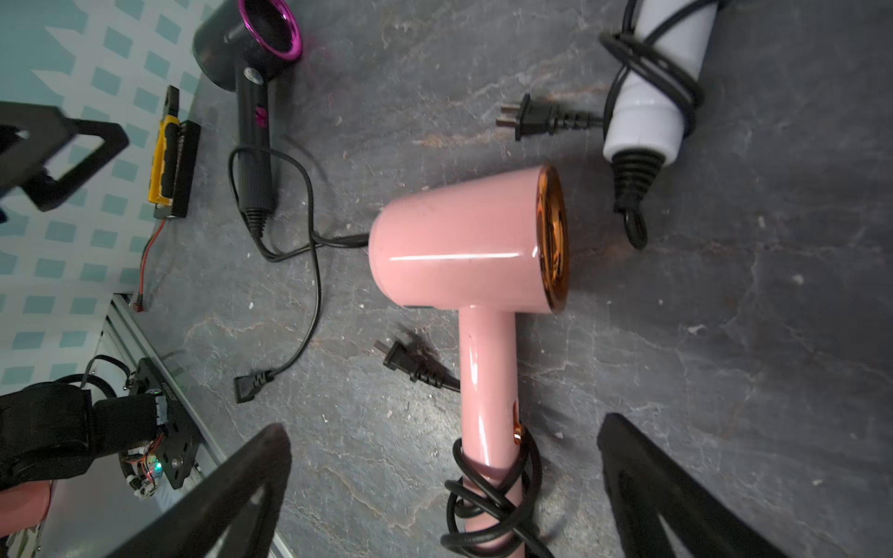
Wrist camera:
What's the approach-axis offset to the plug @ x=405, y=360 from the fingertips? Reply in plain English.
The forward offset of the plug @ x=405, y=360 from the gripper's fingertips along the tool axis is 11.6 centimeters.

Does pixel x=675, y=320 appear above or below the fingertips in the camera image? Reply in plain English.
In the camera image, pixel x=675, y=320 is above the fingertips.

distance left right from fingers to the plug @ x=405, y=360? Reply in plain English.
The lateral move that lines the hand up with the plug @ x=405, y=360 is 2.7 centimeters to the left.

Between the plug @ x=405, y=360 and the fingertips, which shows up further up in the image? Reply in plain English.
The plug @ x=405, y=360 is further up in the image.

